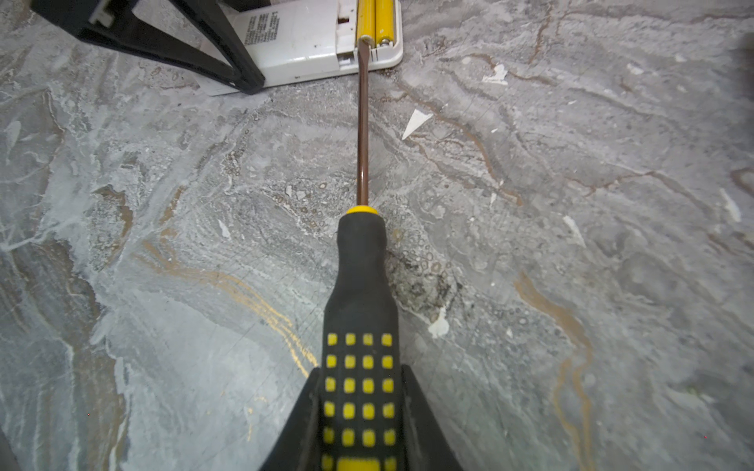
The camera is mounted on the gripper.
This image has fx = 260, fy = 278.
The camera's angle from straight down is 21 deg.
